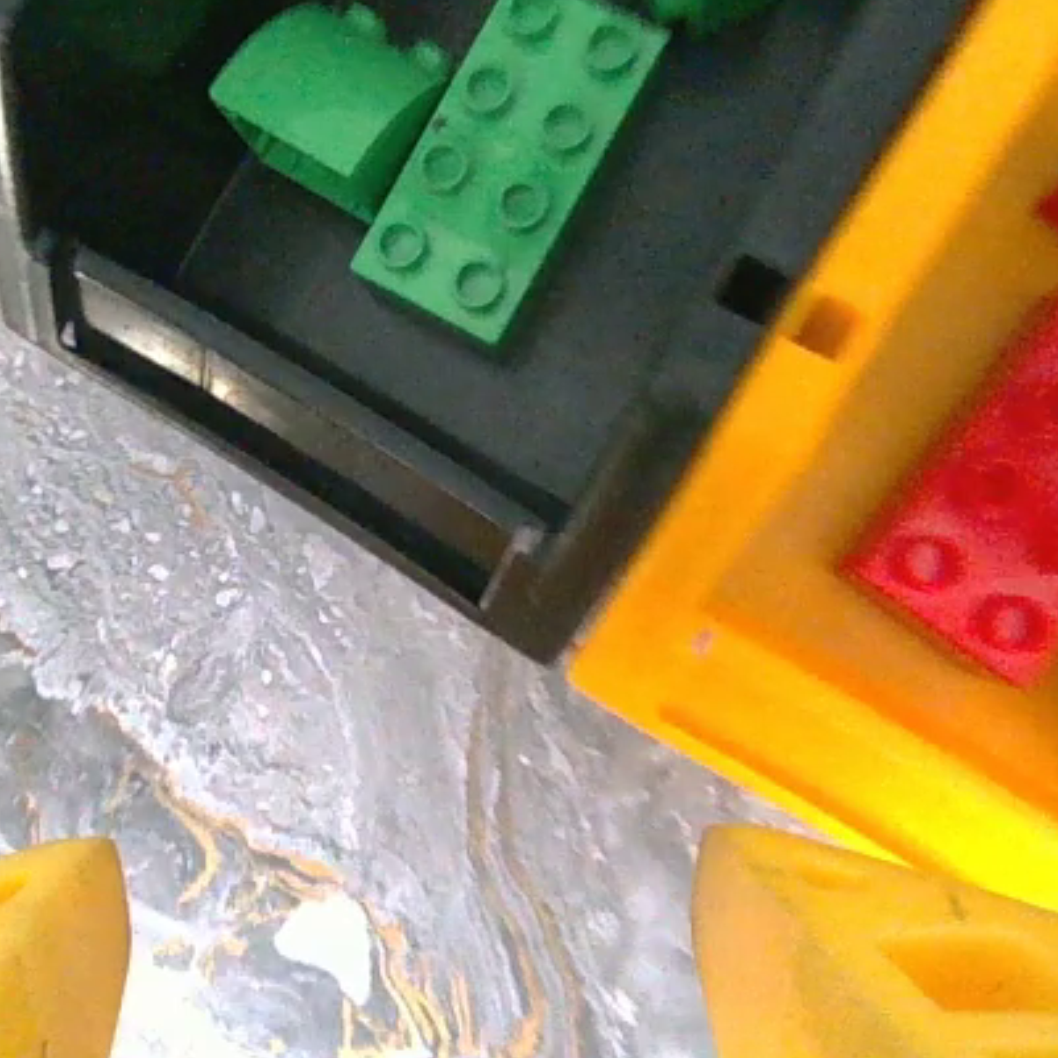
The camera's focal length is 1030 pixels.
Q1. 10 mm wide hole, the green brick located at (558,67) pass or not
A1. no

Q2. How much does the green brick located at (558,67) measure along its longest side (mm)? Leave out the unit.
A2. 63

Q3. What distance is the green brick located at (558,67) from the camera at (mm)? Leave out the unit.
A3. 186

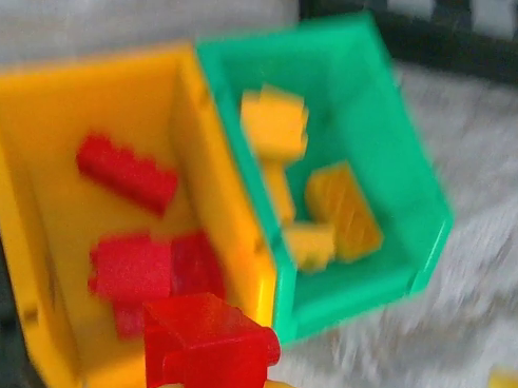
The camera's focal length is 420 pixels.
Q4. How much does the red lego located at (133,177) measure along its longest side (mm)? Leave out the unit.
A4. 64

Q5. What distance is the green bin located at (330,61) from the camera at (mm)? Leave out the unit.
A5. 280

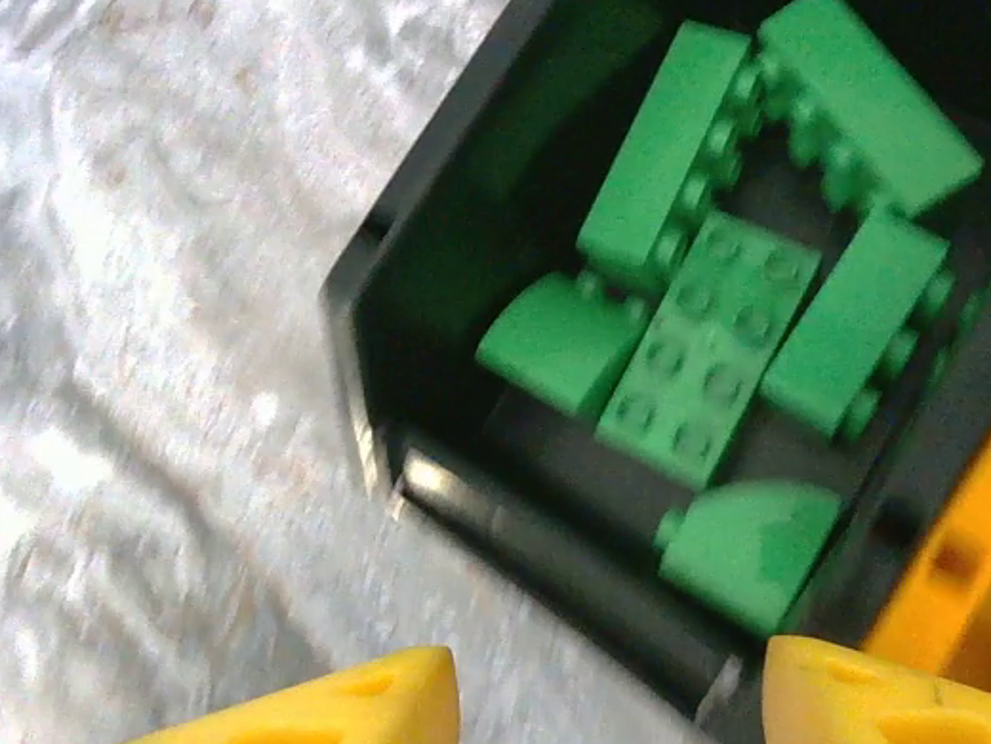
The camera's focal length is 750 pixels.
Q6. What distance is the green lego located at (683,395) from the camera at (mm)? Leave out the unit.
A6. 185

